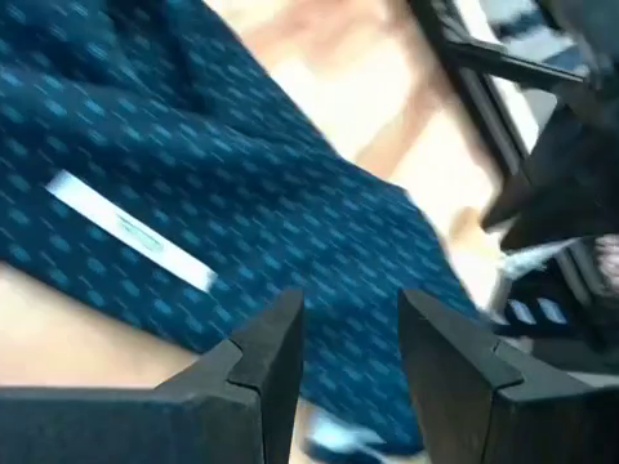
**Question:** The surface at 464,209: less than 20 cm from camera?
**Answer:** nope

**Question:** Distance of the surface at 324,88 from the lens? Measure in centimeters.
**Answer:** Around 34.2 cm.

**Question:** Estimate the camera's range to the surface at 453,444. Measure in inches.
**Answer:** Approximately 2.9 in.

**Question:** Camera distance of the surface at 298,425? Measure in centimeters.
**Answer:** About 26.6 cm.

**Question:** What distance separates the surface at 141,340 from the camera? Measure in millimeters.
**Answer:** Roughly 215 mm from the viewpoint.

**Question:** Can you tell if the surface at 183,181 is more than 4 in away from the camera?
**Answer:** yep

